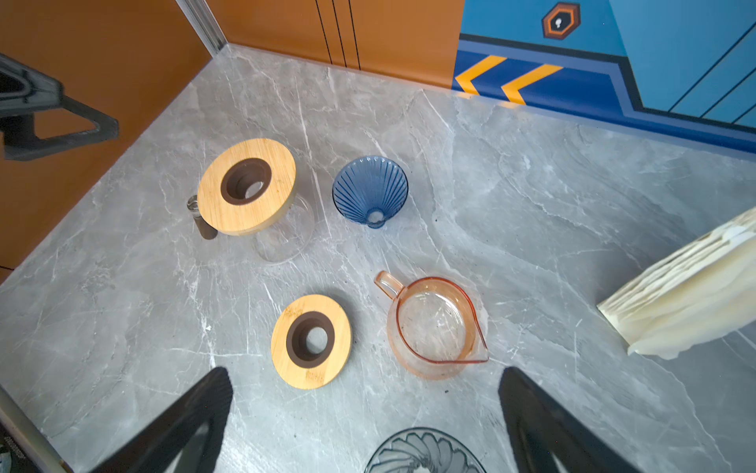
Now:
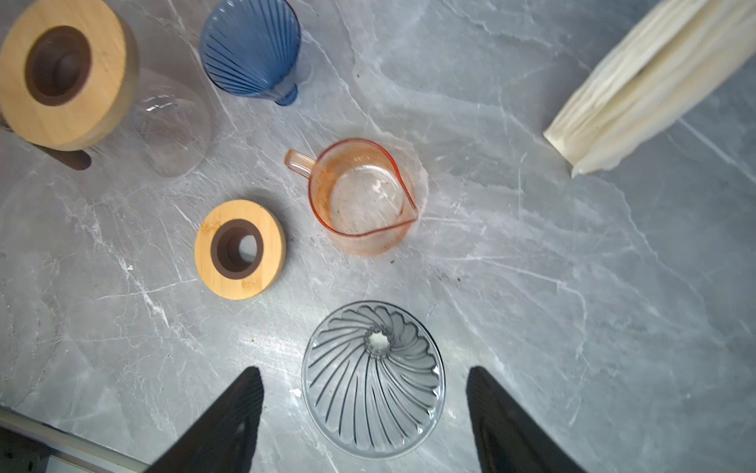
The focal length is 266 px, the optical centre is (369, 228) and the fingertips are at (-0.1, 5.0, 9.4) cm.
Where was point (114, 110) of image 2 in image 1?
[273, 217]
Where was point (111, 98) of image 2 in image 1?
[274, 210]
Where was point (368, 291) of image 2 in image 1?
[418, 416]
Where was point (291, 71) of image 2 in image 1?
[395, 213]
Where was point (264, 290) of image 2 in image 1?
[323, 385]
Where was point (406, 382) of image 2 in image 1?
out of view
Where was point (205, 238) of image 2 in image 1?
[286, 321]
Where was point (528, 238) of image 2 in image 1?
[586, 405]
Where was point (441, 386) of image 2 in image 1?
out of view
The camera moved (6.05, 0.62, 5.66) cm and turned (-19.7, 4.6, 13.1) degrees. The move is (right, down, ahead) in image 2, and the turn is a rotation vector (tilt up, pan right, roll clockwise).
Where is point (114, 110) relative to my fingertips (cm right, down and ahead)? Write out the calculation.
In image 1: (273, 217)
Lens distortion: small
With the camera's turn undone = (273, 217) rotated by (19.7, -4.6, -13.1) degrees = (230, 147)
Disparity in x = 230 - 114 = 116 px
Pixels from centre = 230 - 369 = -139 px
Depth = (focal length * move right - pixels from centre * move ahead) / disparity = (266 * 6.05 - (-139) * 5.66) / 116 = (1609.3 - (-786.74)) / 116 = 2396.04 / 116 = 20.7 cm
Right of the camera ≈ -19.9 cm
Down from the camera ≈ -8.7 cm
Offset = (right, down, depth) - fingertips = (-19.9, -8.7, 20.7) - (-0.1, 5.0, 9.4) = (-19.8, -13.7, 11.3) cm
Is that point where the fingertips would close? no
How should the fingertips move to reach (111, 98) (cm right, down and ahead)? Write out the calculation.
In image 1: (274, 210)
Lens distortion: small
With the camera's turn undone = (274, 210) rotated by (19.7, -4.6, -13.1) degrees = (228, 139)
Disparity in x = 228 - 111 = 117 px
Pixels from centre = 228 - 369 = -141 px
Depth = (focal length * move right - pixels from centre * move ahead) / disparity = (266 * 6.05 - (-141) * 5.66) / 117 = (1609.3 - (-798.06)) / 117 = 2407.36 / 117 = 20.6 cm
Right of the camera ≈ -20.0 cm
Down from the camera ≈ -9.5 cm
Offset = (right, down, depth) - fingertips = (-20.0, -9.5, 20.6) - (-0.1, 5.0, 9.4) = (-19.9, -14.5, 11.2) cm
Is that point where the fingertips would close? no
